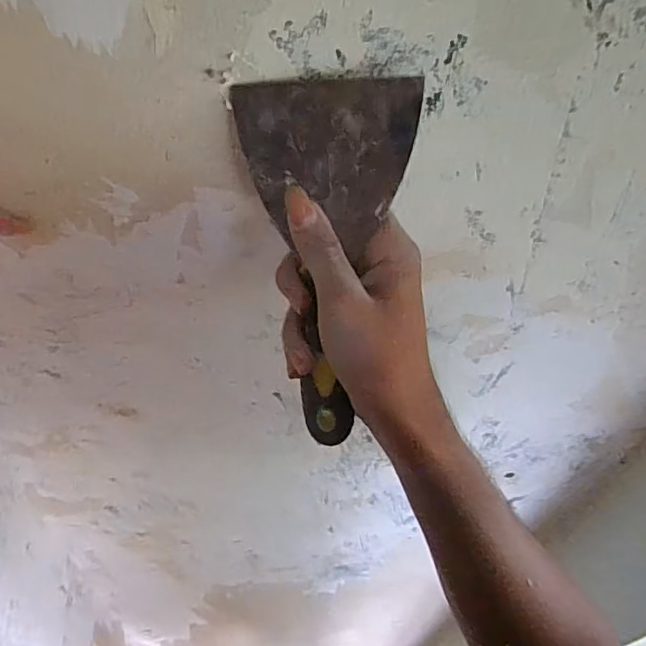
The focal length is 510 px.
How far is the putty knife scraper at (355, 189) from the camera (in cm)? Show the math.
Endpoints: (330, 76), (330, 447)
Actual size ≈ 20.4 cm
Size in pixels = 447 − 76 = 371 px
Distance = focal length × actual size ÷ size in pixels = 510 × 20.4 ÷ 371 = 28.0 cm
